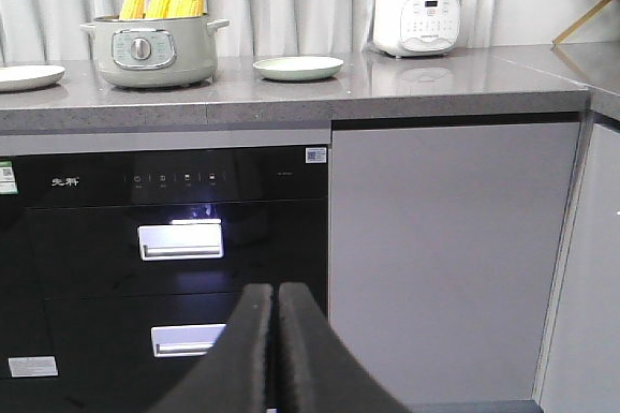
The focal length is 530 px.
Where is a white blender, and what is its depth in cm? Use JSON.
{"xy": [418, 2], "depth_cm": 131.0}
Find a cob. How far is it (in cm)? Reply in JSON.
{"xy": [132, 8], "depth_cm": 114.9}
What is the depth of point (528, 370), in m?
1.211
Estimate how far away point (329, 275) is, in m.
1.113
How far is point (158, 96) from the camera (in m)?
1.027
